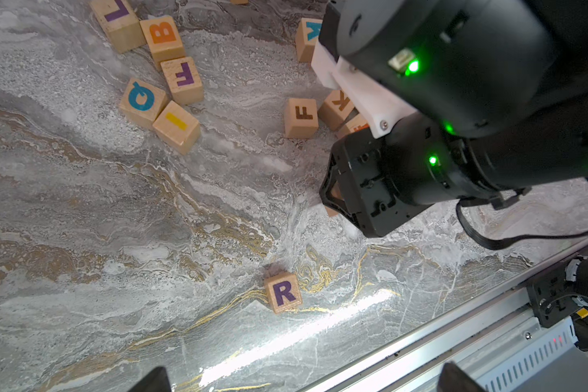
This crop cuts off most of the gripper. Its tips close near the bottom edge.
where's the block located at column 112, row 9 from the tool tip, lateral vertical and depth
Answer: Estimate: 17.2 cm to the left, 13.7 cm up and 23.5 cm forward.
